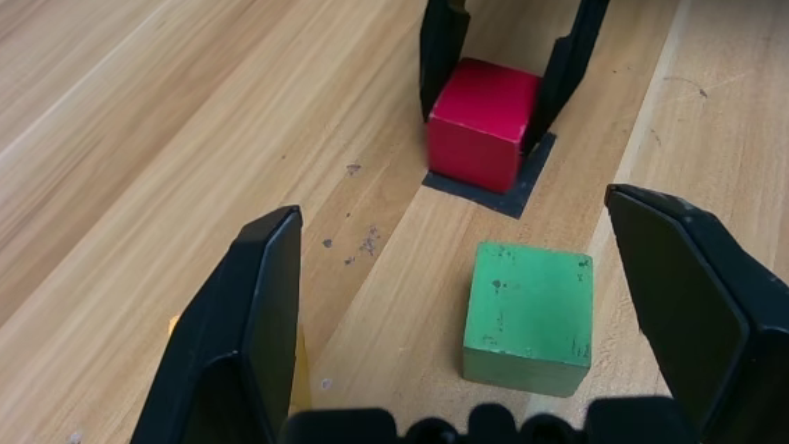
Can you estimate how wide the green block at (530, 316) actually is? The green block at (530, 316): about 4.1 cm.
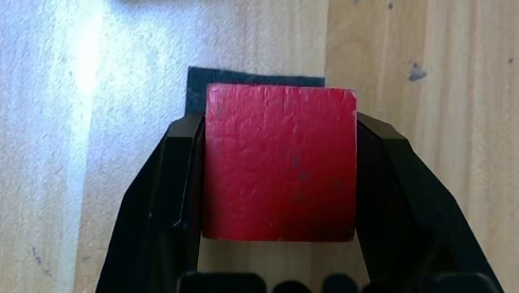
Can you estimate how wide the red block at (279, 160) actually is? The red block at (279, 160): about 3.8 cm.
